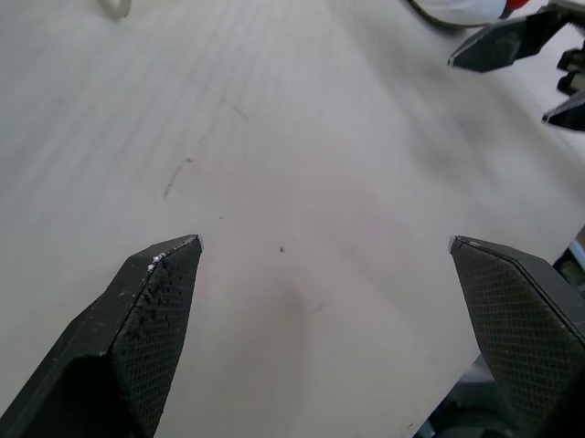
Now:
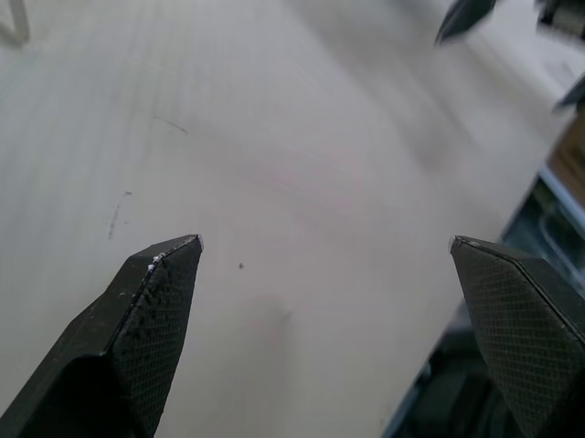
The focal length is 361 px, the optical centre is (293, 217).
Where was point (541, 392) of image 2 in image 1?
on the gripper
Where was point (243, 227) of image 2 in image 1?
[285, 214]
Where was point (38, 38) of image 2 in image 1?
[133, 19]
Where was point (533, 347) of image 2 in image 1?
on the gripper
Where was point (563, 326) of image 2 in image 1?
on the gripper
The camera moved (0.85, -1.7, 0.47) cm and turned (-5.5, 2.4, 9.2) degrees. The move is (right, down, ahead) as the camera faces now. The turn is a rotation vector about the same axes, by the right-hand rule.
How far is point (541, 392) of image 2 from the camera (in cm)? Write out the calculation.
In image 1: it moves with the camera, so can't triangulate
Depth by eye ≈ 6.3 cm
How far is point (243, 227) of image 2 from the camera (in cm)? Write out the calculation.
In image 1: (285, 214)
Lens distortion: small
With the camera's turn undone = (285, 214) rotated by (5.5, -2.4, -9.2) degrees = (267, 182)
Parallax in y = 182 - 227 = -45 px
Pixels from centre = 182 - 217 = -35 px
Depth = (focal length · move down - pixels from centre · move ahead) / parallax = (361 · (-1.7) - (-35) · 0.47) / (-45) = (-613.7 - (-16.45)) / (-45) = -597.25 / (-45) = 13.3 cm
